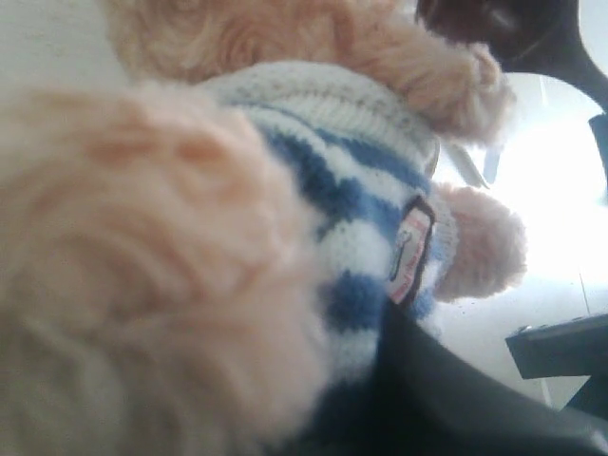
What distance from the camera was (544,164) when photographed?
0.85 m

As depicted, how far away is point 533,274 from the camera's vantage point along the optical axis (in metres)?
0.67

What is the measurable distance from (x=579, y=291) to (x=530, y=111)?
0.33m

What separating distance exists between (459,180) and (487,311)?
0.16 meters

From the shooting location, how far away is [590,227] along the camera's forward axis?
97.9 cm

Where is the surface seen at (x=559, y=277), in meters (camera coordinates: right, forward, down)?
(0.408, 0.751, 0.113)

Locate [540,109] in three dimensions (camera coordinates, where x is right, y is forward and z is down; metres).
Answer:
(0.465, 0.922, -0.190)

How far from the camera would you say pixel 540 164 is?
0.83 metres

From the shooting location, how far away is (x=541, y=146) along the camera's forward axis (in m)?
0.87

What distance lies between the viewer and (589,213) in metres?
1.00

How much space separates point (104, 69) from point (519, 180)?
64.7 cm

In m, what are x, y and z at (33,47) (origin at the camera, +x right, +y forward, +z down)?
(-0.132, 0.232, -0.078)

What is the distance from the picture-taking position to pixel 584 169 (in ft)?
3.52

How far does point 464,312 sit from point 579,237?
1.744ft

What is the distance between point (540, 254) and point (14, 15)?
71.6 cm

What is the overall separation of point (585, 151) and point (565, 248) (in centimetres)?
43.8

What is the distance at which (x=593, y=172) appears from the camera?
1124mm

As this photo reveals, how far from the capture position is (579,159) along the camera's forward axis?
3.475 feet
